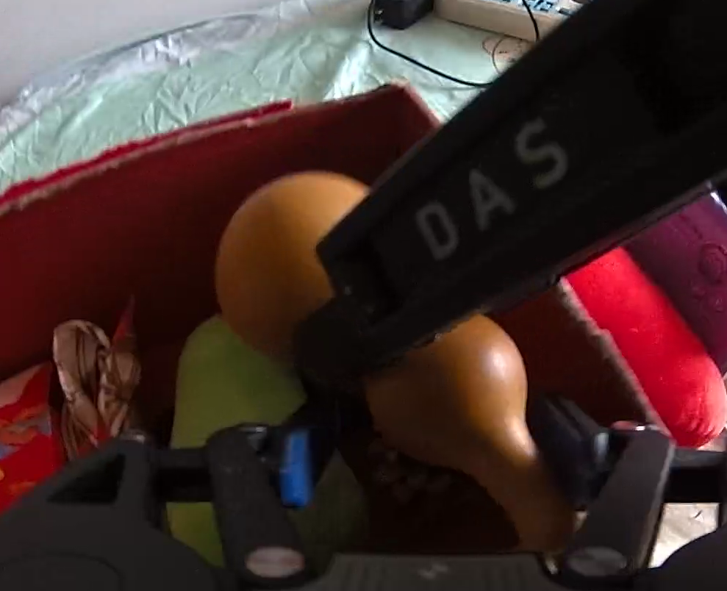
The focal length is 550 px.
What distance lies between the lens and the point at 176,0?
497mm

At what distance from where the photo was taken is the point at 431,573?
0.060 m

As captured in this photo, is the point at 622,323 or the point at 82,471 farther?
the point at 622,323

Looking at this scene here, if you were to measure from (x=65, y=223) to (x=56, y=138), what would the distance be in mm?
275

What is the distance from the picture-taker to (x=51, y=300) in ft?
0.819

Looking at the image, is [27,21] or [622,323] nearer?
[622,323]

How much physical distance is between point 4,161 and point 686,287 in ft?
1.785

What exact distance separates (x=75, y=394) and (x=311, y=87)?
1.073ft

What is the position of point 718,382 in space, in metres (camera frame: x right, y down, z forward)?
(0.169, 0.045, 0.222)

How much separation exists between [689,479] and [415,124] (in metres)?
0.192

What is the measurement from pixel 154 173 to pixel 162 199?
1.5 cm

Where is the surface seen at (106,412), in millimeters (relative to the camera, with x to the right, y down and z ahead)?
(-120, 54, 230)

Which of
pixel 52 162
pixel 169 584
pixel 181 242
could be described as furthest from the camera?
pixel 52 162

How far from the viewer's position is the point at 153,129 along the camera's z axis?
1.409 feet

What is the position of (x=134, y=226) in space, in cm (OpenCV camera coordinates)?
(-10.9, -3.1, 24.2)

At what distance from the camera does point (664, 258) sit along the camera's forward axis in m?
0.262

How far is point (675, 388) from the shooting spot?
213 mm

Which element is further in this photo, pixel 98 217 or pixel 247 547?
pixel 98 217

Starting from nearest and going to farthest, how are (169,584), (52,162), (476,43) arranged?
1. (169,584)
2. (52,162)
3. (476,43)

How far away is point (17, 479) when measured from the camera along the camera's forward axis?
20.7 cm

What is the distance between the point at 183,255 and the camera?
26.4 cm

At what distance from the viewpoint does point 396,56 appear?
48.0cm

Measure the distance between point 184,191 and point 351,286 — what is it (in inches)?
6.49
